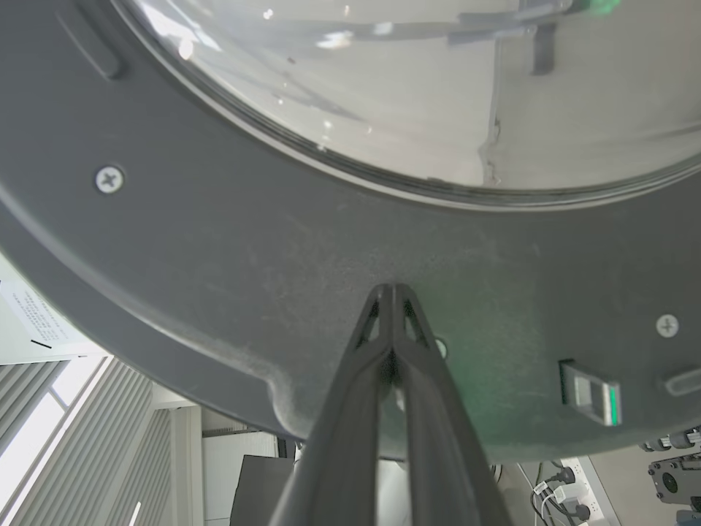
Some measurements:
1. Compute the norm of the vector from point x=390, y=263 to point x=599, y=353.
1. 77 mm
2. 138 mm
1.
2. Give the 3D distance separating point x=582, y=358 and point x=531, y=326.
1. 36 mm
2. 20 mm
2.
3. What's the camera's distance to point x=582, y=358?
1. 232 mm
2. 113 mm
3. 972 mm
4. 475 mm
2.
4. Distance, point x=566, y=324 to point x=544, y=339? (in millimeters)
9 mm.
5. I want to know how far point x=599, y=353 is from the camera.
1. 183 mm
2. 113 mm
2.
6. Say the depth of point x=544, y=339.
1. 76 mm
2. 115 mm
2.
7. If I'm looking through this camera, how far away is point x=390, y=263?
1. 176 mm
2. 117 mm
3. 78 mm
2.
